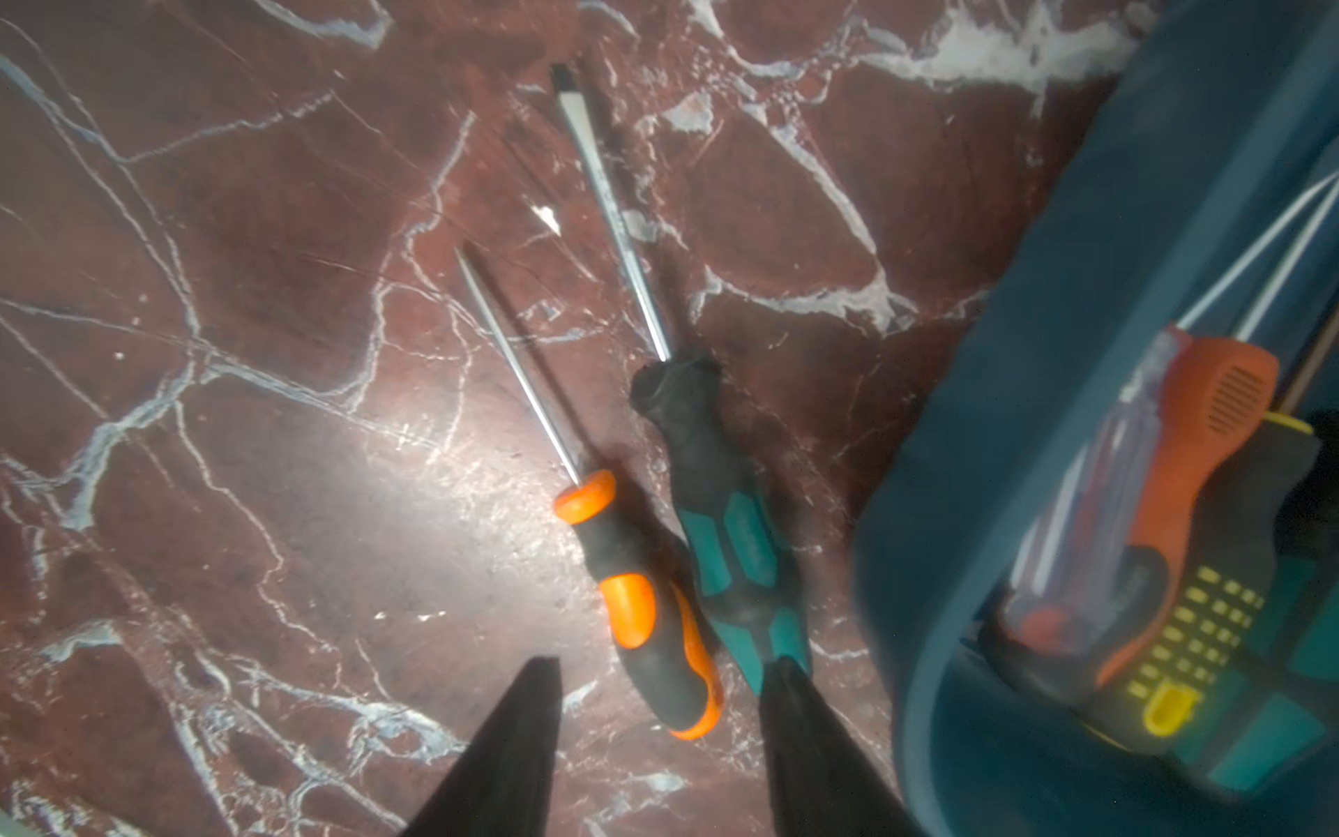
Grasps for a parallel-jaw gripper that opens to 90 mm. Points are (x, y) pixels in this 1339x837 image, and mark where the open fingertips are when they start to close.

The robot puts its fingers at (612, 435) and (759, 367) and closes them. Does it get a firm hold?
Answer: Yes

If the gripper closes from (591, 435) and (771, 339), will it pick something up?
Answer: Yes

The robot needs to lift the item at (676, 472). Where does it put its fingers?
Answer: [[603, 409], [748, 341]]

